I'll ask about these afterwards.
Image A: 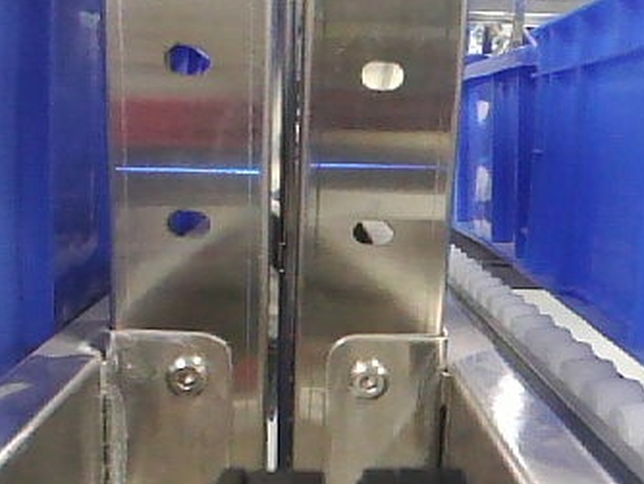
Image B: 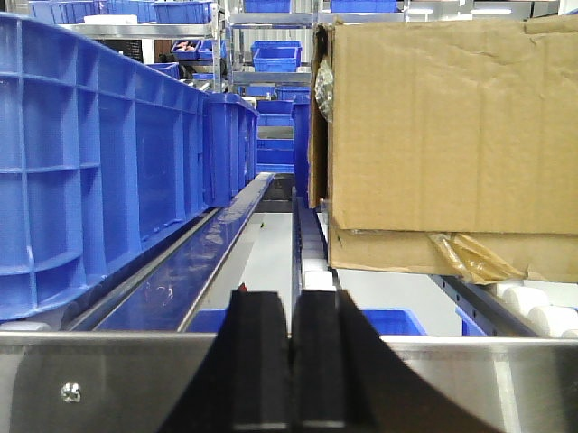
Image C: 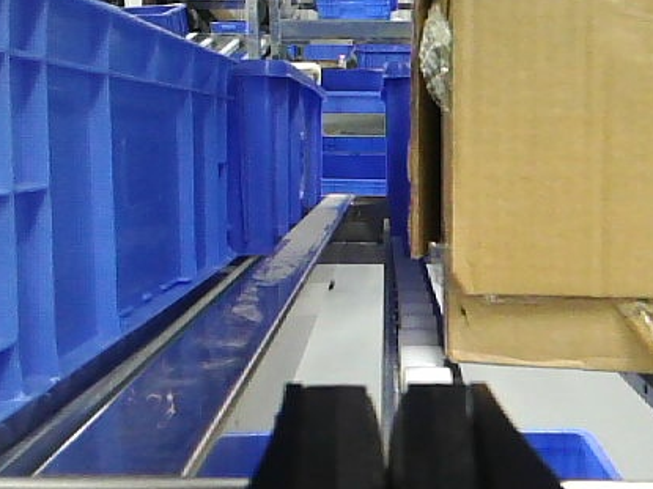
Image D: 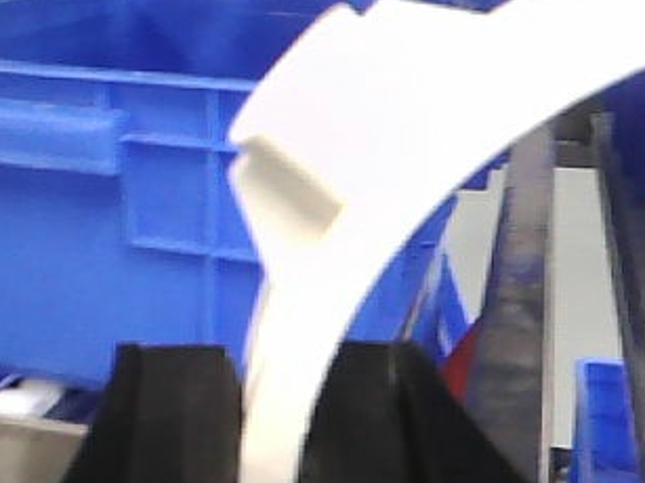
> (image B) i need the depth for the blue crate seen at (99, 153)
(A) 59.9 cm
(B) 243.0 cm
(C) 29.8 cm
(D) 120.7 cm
(C)
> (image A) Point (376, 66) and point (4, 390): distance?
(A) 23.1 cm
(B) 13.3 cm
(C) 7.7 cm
(B)
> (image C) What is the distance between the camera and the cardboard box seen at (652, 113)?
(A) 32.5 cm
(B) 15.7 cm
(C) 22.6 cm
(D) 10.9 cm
(A)
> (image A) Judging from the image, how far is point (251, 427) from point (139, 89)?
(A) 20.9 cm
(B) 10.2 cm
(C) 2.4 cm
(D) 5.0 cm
(B)
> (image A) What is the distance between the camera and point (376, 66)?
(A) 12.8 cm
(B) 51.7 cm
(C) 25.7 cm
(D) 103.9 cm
(C)
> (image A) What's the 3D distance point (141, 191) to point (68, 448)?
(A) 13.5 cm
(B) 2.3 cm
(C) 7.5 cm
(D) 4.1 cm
(C)
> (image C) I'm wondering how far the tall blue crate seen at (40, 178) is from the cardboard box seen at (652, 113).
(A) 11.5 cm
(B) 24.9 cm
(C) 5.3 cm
(B)
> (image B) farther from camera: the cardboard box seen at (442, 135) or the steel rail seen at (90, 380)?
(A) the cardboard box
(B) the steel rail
(A)
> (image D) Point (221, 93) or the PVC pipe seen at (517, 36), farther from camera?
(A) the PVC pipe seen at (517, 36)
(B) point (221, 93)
(B)
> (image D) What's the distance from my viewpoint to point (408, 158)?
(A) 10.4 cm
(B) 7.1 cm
(A)
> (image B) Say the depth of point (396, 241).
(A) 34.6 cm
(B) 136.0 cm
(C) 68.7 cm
(A)
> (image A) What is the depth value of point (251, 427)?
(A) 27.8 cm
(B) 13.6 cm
(A)
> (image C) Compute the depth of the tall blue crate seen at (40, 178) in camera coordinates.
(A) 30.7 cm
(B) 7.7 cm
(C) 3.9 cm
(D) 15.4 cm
(A)
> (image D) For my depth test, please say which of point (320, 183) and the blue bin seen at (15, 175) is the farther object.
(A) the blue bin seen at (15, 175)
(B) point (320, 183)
(A)
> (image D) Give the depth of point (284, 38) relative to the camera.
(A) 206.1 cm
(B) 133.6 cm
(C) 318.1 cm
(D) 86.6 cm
(D)
